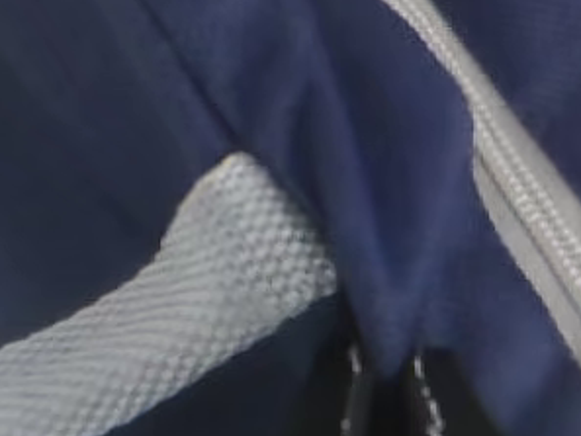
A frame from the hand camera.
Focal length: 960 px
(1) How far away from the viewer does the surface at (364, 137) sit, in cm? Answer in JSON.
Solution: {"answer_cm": 12.0}
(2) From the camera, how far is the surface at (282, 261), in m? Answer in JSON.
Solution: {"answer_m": 0.115}
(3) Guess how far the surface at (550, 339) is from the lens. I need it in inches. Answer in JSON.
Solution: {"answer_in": 4.9}
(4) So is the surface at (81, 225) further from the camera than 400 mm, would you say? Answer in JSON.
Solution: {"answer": false}
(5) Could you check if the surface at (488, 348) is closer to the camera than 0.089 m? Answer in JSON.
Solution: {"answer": false}
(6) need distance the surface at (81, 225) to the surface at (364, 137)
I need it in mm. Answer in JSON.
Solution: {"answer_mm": 47}
